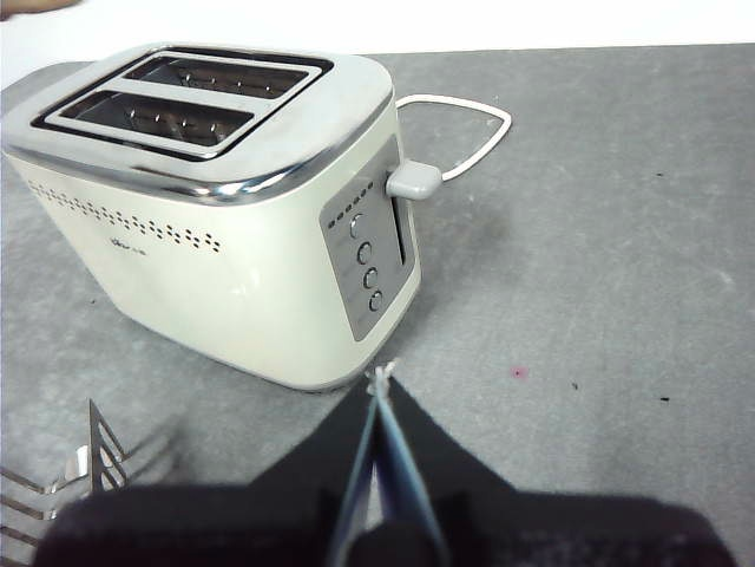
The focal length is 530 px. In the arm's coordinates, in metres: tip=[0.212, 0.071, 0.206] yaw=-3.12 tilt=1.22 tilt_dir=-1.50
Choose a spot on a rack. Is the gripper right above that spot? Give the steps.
Rack: at (72, 471)
Going straight down, the gripper lands: below the image
Offset right in the image ≈ -0.233 m
Offset up in the image ≈ 0.097 m
Image right, in the arm's axes = (cos(yaw), sin(yaw)) = (cos(-3.12), sin(-3.12)) = (-1.000, -0.022)
Image up, in the arm's axes = (-sin(yaw), cos(yaw)) = (0.022, -1.000)
Move = offset right × image right + offset up × image up = -0.233 × (-1.000, -0.022) + 0.097 × (0.022, -1.000) = (0.235, -0.092) m
Target = tip + move = (0.212, 0.071) + (0.235, -0.092) = (0.447, -0.021) m
Distance to move = √(0.235² + (-0.092)²) = 0.252 m
Lined up (within 0.02 m)? 0.252 ≥ 0.02, so no
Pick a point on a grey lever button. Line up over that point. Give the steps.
Grey lever button: at (413, 180)
Going straight down, the gripper lands: below the image
Offset right in the image ≈ 0.009 m
Offset up in the image ≈ 0.189 m
Image right, in the arm's axes = (cos(yaw), sin(yaw)) = (cos(-3.12), sin(-3.12)) = (-1.000, -0.022)
Image up, in the arm's axes = (-sin(yaw), cos(yaw)) = (0.022, -1.000)
Move = offset right × image right + offset up × image up = 0.009 × (-1.000, -0.022) + 0.189 × (0.022, -1.000) = (-0.005, -0.189) m
Target = tip + move = (0.212, 0.071) + (-0.005, -0.189) = (0.207, -0.118) m
Distance to move = √((-0.005)² + (-0.189)²) = 0.189 m
Already lined up (within 0.02 m)? 0.189 ≥ 0.02, so no
